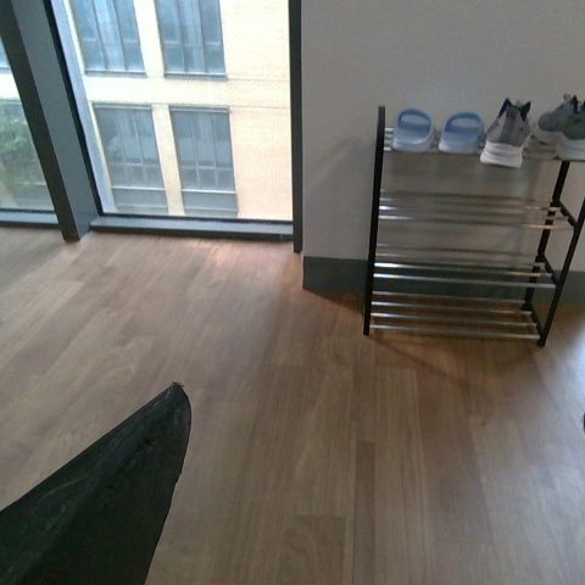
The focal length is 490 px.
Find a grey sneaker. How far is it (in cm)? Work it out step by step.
Pixel: (508, 131)
Opposite edges: (499, 165), (514, 105)
Apparent size = sqrt((514 - 499)^2 + (165 - 105)^2) = 62 px
True size: about 12.5 cm
Distance = focal length * true size / apparent size = 490 * 12.5 / 62 = 98.8 cm
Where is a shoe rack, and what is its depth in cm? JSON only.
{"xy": [503, 307], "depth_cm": 136.1}
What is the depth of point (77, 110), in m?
1.67
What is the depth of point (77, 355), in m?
1.19
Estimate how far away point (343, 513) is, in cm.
82.3
